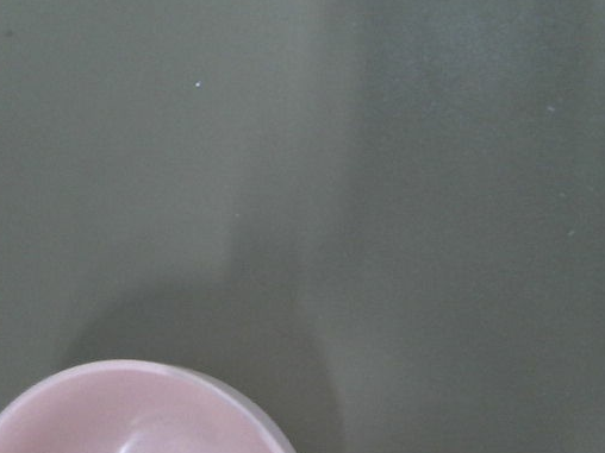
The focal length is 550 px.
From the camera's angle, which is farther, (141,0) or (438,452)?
(141,0)

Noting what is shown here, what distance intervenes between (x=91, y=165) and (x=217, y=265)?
0.259 feet

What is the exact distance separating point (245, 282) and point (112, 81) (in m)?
0.116

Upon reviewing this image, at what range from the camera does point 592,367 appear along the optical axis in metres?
0.205

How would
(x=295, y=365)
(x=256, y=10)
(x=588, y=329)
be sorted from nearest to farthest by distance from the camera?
(x=588, y=329), (x=295, y=365), (x=256, y=10)

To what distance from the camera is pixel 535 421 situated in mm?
207

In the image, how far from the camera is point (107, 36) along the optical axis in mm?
269

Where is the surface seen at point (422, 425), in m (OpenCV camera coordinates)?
(0.048, 0.080, 0.217)

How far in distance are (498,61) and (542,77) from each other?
19 mm

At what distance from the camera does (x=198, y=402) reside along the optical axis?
21.4cm

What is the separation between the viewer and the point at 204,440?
0.225 m

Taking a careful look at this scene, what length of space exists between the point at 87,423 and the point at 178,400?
1.47 inches

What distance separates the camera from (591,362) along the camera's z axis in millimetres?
206

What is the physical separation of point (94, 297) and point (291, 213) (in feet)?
0.326

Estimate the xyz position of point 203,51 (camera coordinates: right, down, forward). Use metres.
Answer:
(-0.045, -0.080, 0.257)

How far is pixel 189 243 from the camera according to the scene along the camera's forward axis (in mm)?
248

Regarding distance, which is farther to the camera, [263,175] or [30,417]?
[263,175]

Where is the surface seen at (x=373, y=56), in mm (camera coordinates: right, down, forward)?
(31, -73, 239)

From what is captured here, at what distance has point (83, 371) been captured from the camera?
20.3cm

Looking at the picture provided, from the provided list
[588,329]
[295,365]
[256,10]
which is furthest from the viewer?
[256,10]

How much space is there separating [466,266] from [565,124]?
0.070m

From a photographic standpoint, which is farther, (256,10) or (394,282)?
(256,10)

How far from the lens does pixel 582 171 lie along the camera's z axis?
214mm
